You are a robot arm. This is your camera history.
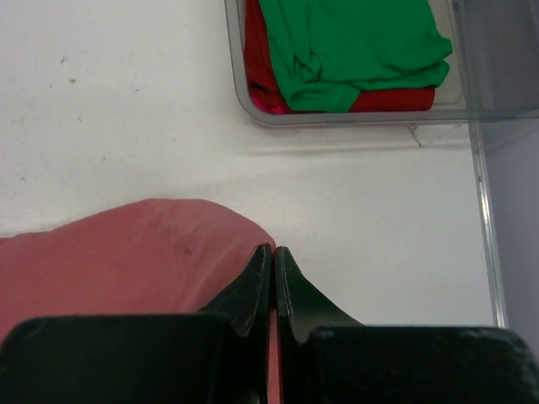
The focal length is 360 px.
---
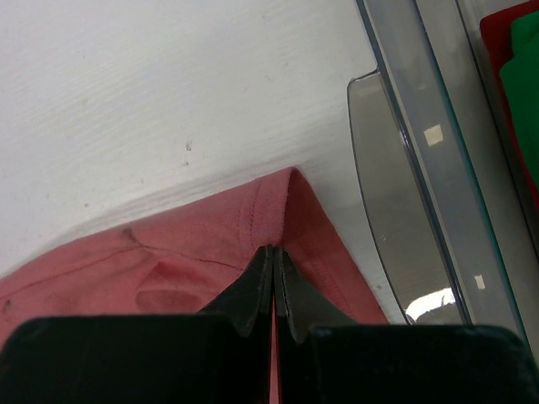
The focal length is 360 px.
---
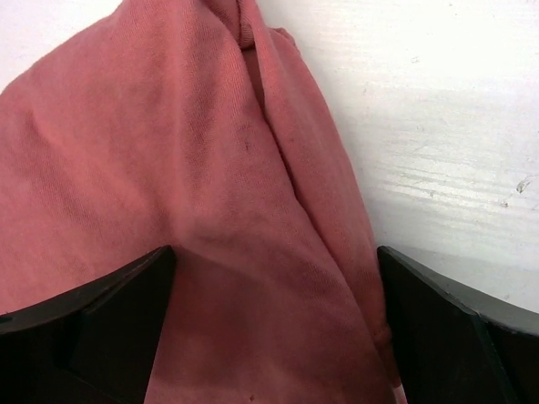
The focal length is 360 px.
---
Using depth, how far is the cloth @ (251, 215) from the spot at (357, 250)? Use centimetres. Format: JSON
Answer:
{"estimate_cm": 3.8}
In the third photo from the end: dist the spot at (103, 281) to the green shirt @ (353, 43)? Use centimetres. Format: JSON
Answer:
{"estimate_cm": 38.7}
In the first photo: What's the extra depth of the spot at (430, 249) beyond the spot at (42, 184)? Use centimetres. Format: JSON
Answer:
{"estimate_cm": 8.1}
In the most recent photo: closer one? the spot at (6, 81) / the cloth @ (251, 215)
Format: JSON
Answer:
{"estimate": "cloth @ (251, 215)"}
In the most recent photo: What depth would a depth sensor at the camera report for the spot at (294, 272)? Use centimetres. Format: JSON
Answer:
{"estimate_cm": 11.6}
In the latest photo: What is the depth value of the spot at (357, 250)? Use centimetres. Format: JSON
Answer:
{"estimate_cm": 12.0}
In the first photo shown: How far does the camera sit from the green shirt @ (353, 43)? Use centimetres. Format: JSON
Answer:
{"estimate_cm": 42.5}
